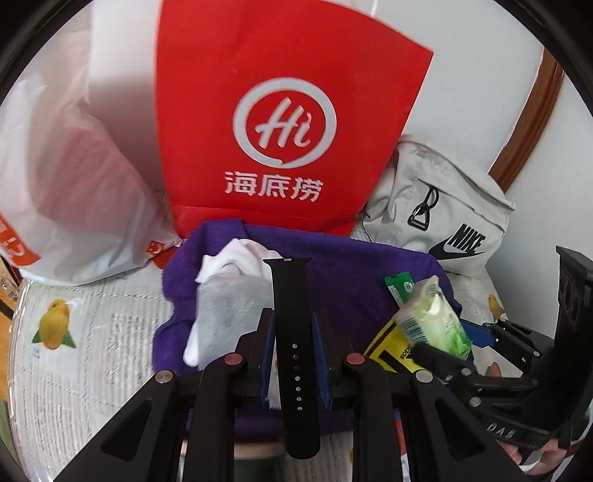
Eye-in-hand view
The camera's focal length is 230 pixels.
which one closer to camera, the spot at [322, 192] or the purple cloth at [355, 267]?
spot at [322, 192]
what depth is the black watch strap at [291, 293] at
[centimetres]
13.3
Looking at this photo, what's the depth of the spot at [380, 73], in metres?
0.129
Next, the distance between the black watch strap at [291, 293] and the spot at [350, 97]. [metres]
0.159
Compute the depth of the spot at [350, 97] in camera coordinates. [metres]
0.147
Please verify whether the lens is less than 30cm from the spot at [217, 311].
yes
